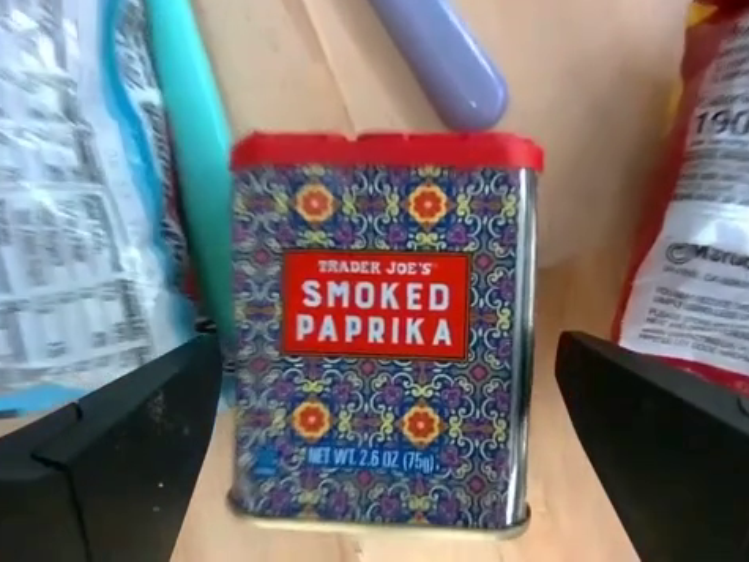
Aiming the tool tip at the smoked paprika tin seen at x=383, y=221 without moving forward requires 0.5 cm left and 3.0 cm up.
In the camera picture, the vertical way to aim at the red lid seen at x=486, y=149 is up.
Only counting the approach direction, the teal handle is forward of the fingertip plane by 4.8 cm.
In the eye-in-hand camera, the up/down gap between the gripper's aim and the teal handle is 4.1 cm up.
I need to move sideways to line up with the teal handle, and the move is 5.1 cm left.
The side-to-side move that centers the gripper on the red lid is 1.5 cm right.
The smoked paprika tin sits 10.0 cm from the camera.
